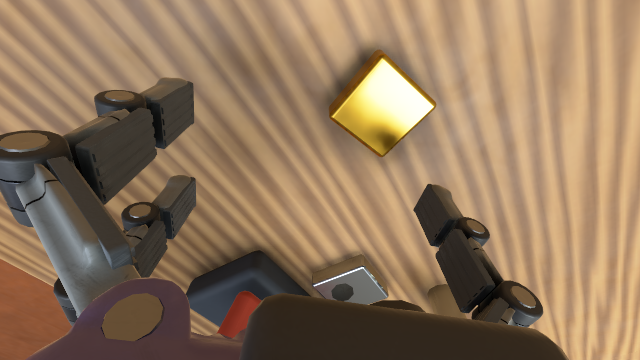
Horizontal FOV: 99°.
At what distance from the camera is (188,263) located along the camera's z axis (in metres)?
0.26

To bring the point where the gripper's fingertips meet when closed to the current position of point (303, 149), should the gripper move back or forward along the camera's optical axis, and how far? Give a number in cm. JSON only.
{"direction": "forward", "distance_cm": 3.9}

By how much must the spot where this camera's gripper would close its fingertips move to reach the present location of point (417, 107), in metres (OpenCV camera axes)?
(0.059, -0.039, 0.003)

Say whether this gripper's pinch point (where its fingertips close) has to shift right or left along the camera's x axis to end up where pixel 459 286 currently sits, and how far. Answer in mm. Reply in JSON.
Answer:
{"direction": "right", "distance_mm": 63}

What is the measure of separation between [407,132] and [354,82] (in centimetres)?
4.4

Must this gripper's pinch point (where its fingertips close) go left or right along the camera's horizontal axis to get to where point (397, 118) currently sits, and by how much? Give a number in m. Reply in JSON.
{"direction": "right", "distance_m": 0.049}

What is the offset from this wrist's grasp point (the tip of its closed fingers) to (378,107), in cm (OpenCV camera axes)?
(3.7, -3.9, 0.3)

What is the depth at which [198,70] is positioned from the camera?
0.16 meters

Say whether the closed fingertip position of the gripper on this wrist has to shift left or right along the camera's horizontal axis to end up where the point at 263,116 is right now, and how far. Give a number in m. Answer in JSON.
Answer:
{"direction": "left", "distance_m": 0.033}

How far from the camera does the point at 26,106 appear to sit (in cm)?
17.7

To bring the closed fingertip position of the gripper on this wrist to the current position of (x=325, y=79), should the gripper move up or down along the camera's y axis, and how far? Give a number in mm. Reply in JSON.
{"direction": "up", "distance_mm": 58}

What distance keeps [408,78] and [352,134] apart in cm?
4.3

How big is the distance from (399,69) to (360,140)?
45mm

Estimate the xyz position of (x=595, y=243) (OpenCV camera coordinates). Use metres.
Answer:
(0.245, 0.056, 0.244)

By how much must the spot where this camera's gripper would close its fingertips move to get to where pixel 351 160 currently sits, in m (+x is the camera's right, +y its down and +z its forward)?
(0.026, -0.011, 0.044)

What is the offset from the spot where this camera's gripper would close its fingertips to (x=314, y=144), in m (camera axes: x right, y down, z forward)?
(0.000, -0.022, 0.037)

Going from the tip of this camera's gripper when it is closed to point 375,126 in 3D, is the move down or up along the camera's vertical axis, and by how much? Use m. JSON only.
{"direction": "up", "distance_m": 0.029}

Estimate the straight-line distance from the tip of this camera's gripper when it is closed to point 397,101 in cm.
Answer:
6.3

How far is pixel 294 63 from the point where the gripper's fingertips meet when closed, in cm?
6.7

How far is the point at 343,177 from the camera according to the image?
8.12 inches
